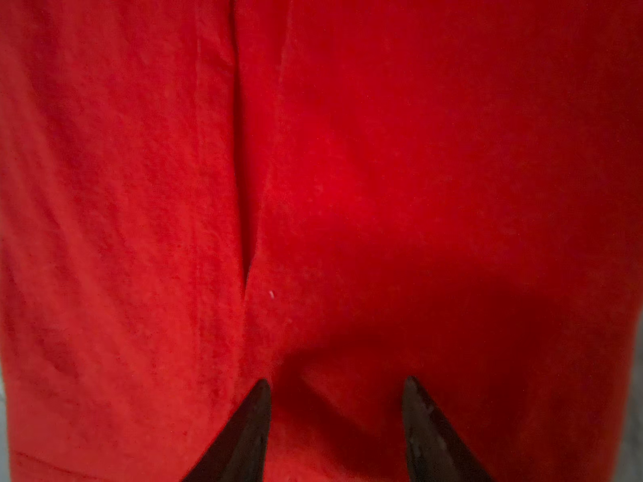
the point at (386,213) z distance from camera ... 8.7 cm
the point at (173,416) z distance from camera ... 11.8 cm
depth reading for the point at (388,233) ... 8.7 cm
